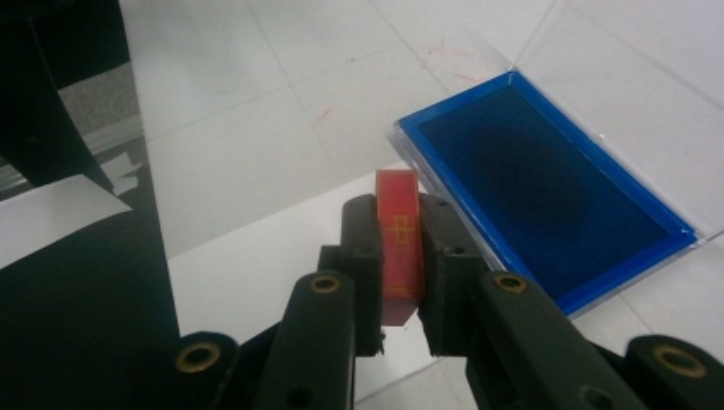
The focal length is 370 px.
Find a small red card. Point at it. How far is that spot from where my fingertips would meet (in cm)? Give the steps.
Where the fingertips would meet: at (390, 226), depth: about 11.2 cm
Small red card: at (398, 245), depth: about 9.0 cm
Ahead = object depth - fingertip depth = 9.0 - 11.2 = -2.2 cm
Right of the fingertips: about 0.0 cm
Down from the fingertips: about 0.3 cm
Distance = sqrt(ahead^2 + right^2 + down^2) = sqrt((-2.2)^2 + 0.0^2 + 0.3^2) = 2.2 cm
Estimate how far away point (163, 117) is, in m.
0.262
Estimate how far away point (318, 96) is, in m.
0.258
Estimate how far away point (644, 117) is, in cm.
22.2
